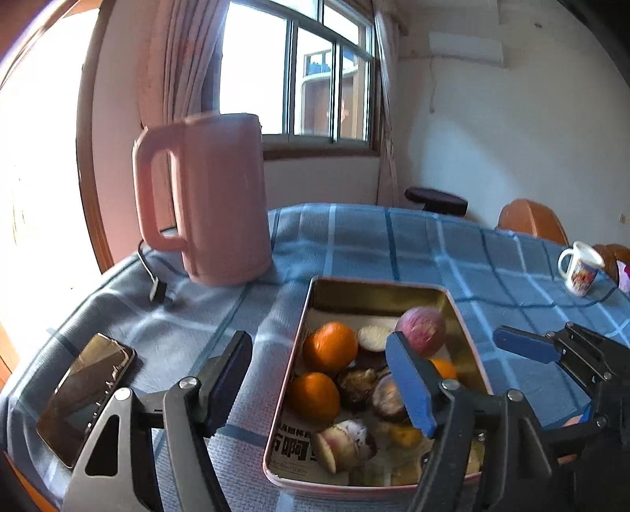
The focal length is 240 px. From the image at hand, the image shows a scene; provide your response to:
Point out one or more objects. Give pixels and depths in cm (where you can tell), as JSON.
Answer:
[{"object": "metal tray", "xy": [378, 292], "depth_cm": 25.5}, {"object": "blue checked cloth", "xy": [394, 244], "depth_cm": 39.7}, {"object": "pink kettle", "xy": [213, 201], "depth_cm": 26.8}, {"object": "phone", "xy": [85, 390]}, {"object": "mug", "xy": [581, 268]}]

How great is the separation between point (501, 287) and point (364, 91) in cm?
235.8

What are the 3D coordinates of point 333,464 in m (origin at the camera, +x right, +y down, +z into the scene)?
(0.010, 0.114, 0.109)

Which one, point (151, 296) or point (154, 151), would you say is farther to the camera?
point (151, 296)

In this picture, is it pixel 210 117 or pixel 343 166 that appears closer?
pixel 210 117

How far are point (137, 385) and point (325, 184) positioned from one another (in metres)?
1.70

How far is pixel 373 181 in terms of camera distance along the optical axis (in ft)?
7.52

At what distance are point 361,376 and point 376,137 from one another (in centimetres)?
248.0

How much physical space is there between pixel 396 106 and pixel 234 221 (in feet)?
8.36

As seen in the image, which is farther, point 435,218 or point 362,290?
point 435,218

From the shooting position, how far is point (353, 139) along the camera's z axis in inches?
75.91

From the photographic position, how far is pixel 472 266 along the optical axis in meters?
0.37

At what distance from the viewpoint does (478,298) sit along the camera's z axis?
0.29 m

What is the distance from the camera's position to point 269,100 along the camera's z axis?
1.15 m

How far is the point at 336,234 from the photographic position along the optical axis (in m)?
0.41

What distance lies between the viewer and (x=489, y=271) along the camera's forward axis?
36.1cm

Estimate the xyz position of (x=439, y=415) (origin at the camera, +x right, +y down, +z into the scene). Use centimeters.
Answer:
(4.1, 4.8, 6.3)

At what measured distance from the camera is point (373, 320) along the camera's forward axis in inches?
10.32
